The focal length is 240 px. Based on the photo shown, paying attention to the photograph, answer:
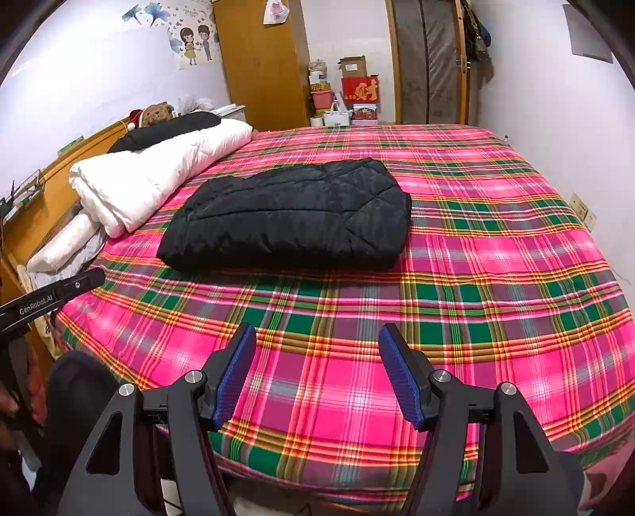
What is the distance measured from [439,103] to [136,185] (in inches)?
126.10

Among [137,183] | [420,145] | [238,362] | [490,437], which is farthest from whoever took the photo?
[420,145]

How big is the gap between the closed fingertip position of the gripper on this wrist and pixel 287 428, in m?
0.199

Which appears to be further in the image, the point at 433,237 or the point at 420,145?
the point at 420,145

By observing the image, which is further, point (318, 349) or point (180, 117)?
point (180, 117)

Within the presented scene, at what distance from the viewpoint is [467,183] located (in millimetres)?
573

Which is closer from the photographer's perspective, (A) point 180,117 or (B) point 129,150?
(B) point 129,150

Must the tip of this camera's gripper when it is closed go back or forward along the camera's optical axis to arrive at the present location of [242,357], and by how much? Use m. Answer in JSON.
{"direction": "back", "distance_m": 0.034}

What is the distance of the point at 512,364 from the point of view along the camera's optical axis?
233 mm

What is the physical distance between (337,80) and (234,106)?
1378mm

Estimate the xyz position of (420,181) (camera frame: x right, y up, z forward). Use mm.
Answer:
(296, 241, 614)

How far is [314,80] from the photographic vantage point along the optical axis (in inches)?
80.88

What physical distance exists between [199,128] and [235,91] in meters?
1.627

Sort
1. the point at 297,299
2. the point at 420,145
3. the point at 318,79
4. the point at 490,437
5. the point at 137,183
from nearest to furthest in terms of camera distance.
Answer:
the point at 490,437 → the point at 297,299 → the point at 137,183 → the point at 420,145 → the point at 318,79

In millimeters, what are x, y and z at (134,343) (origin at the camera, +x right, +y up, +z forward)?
(-345, -144, 352)

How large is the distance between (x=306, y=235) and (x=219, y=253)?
16.1cm

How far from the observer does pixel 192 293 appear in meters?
0.430

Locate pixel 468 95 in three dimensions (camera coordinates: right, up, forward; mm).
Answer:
(1351, 1524, 1431)

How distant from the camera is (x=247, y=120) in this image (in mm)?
2208

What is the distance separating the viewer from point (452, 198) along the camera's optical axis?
1.745 ft

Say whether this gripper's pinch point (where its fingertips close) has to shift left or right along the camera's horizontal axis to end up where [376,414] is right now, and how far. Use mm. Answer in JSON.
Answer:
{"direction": "right", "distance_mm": 70}

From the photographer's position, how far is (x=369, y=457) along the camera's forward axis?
0.674 feet

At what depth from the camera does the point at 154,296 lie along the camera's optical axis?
43.8 centimetres

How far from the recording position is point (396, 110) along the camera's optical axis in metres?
2.283

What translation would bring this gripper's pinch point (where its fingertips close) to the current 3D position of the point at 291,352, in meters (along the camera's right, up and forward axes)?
(-0.034, -0.082, 0.194)

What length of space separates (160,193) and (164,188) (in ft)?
0.095

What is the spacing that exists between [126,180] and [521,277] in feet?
3.793
